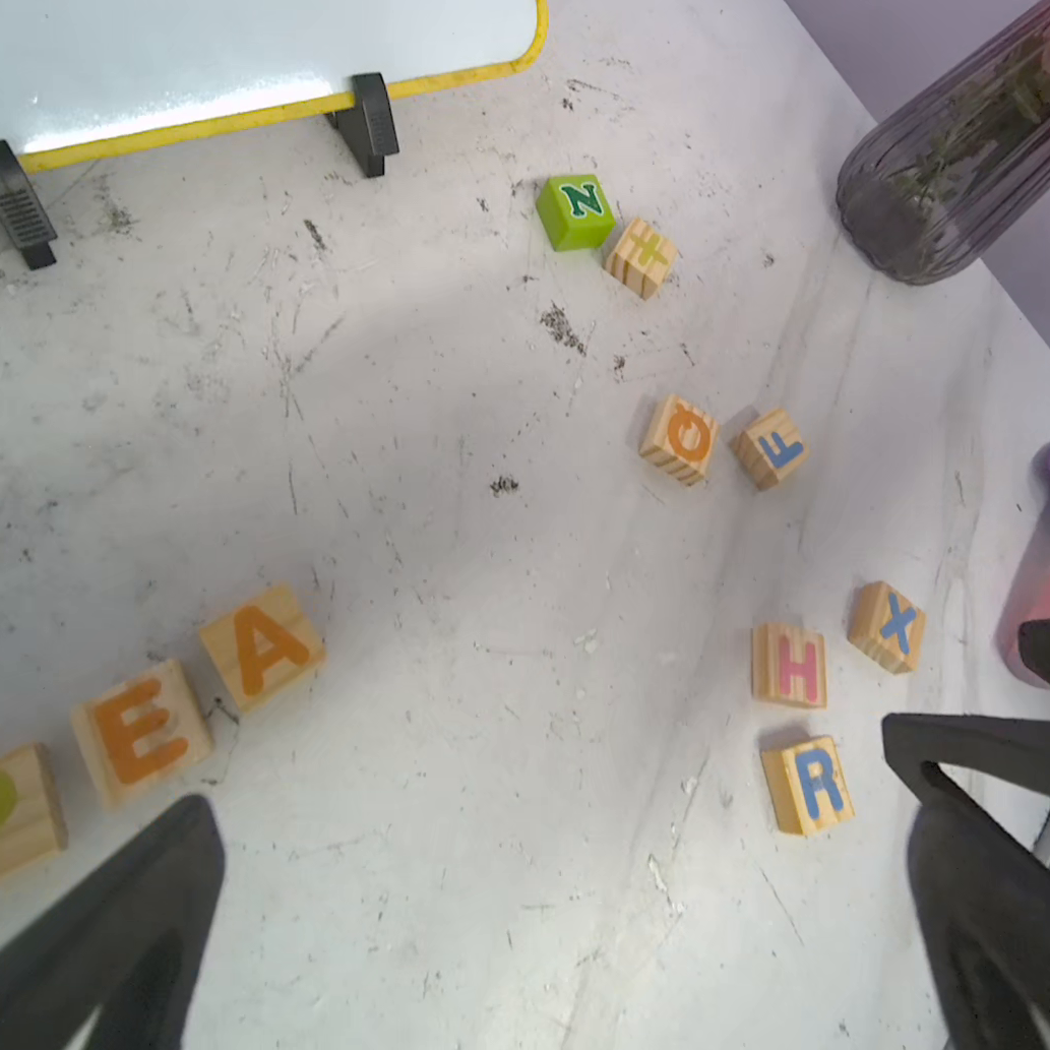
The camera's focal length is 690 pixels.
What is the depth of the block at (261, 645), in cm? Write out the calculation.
Real size ~ 2.9 cm
Edges: (239, 606), (286, 687)
Size in the image = sqrt((286 - 239)**2 + (687 - 606)**2) = 94 px
Depth = focal length * real size / size in the image = 690 * 2.9 / 94 = 21.3 cm
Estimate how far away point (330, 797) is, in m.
0.228
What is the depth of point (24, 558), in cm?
21.9
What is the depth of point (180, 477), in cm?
24.5
